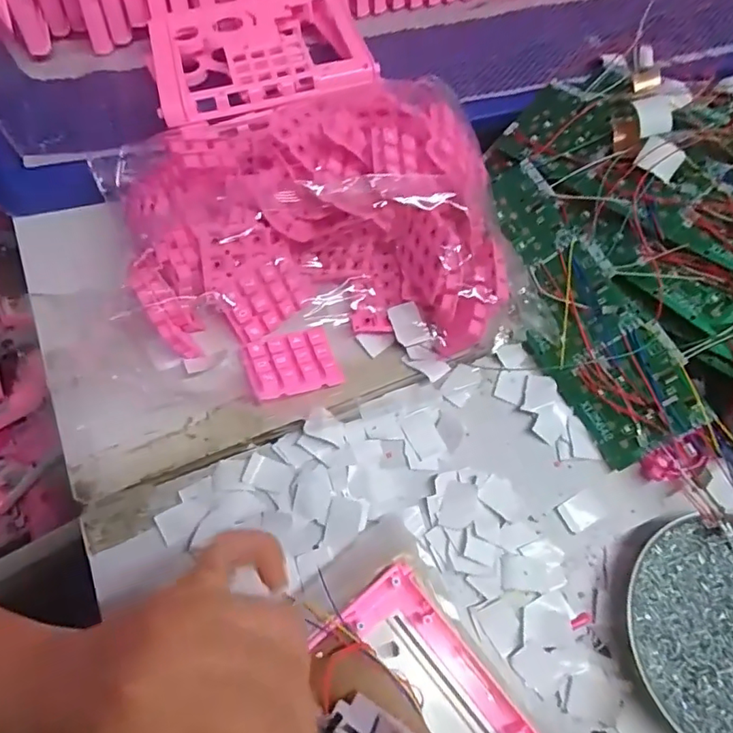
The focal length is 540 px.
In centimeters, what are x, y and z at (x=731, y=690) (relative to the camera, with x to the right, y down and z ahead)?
(20.2, 18.0, 30.0)

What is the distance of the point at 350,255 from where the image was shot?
1.264 feet

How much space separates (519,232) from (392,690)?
1.001ft

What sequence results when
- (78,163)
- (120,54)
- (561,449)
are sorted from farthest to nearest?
(120,54) > (78,163) > (561,449)

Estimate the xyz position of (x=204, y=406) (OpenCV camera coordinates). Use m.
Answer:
(-0.107, 0.026, 0.357)

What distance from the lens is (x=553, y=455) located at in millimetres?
368

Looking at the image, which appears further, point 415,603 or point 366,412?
point 366,412

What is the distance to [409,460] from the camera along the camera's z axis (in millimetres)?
362

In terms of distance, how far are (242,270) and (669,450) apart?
0.305 m

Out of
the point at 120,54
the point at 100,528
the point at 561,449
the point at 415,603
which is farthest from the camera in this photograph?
the point at 120,54

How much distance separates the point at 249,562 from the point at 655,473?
0.272m

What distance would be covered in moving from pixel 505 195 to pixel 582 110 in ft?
0.282

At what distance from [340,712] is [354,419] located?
0.571 feet

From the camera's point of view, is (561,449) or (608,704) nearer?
(608,704)

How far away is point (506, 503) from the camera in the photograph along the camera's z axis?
349 millimetres

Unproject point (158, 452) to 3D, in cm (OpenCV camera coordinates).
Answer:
(-13.1, 5.4, 34.0)

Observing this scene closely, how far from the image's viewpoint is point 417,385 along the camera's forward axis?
38.1cm

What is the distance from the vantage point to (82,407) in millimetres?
350

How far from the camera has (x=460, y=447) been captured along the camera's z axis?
36.6cm

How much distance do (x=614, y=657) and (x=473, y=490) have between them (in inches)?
4.84

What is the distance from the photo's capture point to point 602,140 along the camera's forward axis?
15.21 inches

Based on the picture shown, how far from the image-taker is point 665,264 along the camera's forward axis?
14.13 inches

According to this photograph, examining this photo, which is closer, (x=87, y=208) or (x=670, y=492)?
(x=670, y=492)
